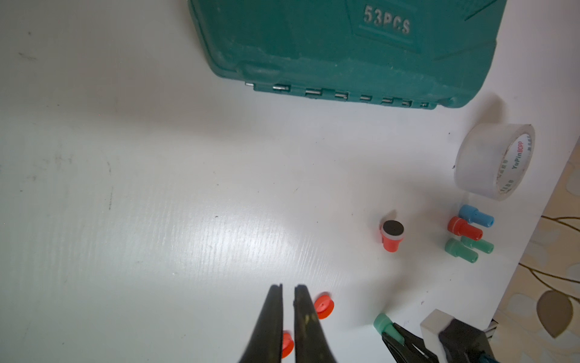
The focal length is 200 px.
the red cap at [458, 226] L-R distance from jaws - right: 26.8 cm
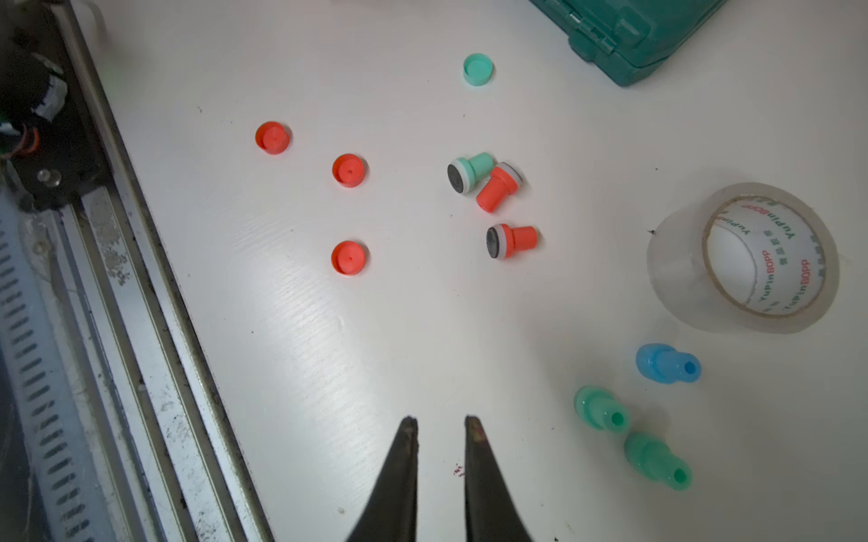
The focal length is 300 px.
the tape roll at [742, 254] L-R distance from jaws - right: 24.3 cm
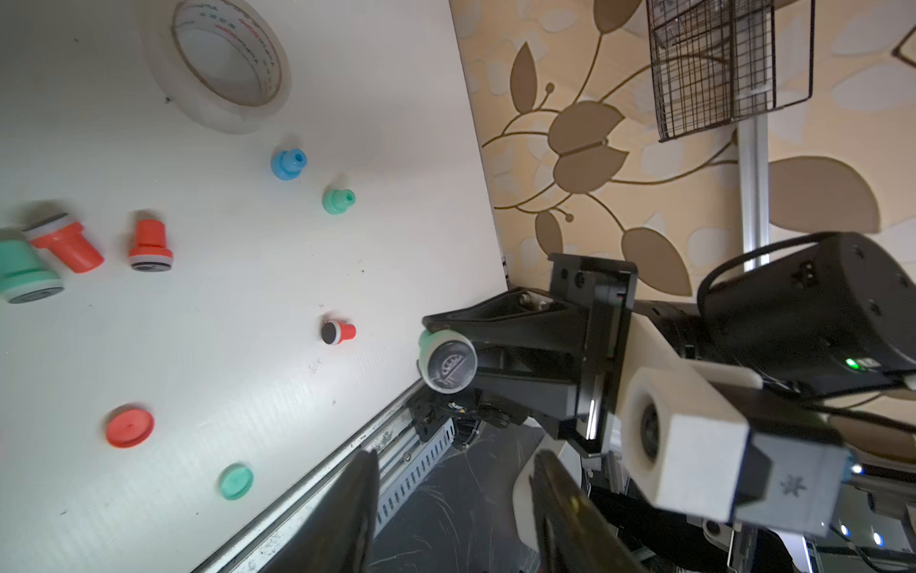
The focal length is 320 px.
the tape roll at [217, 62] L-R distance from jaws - left: 22.5 cm
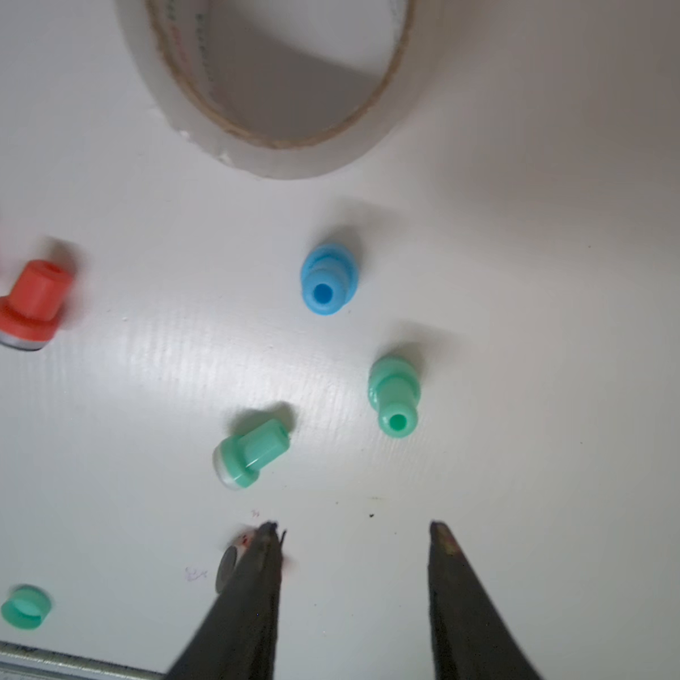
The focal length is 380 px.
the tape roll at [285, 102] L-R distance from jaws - left: 3.0 cm
